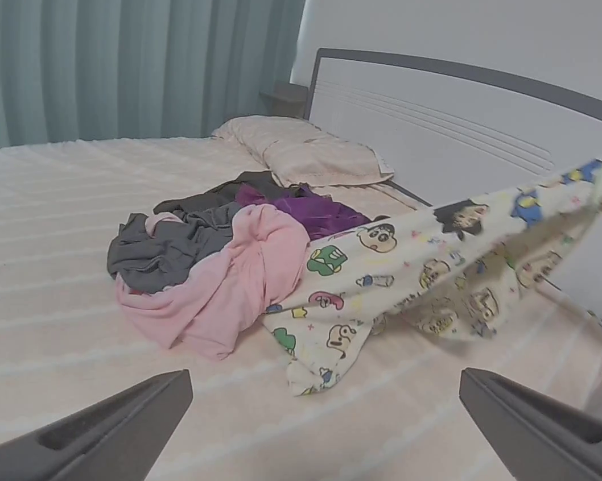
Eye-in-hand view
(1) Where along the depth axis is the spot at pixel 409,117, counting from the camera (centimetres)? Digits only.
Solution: 87.5
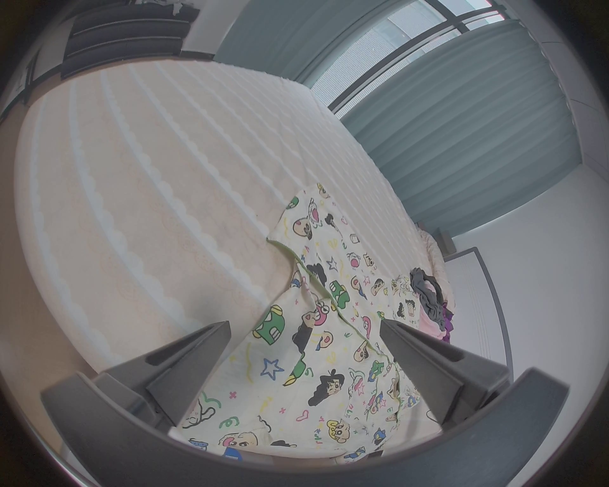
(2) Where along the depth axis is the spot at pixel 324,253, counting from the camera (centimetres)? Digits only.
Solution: 29.0
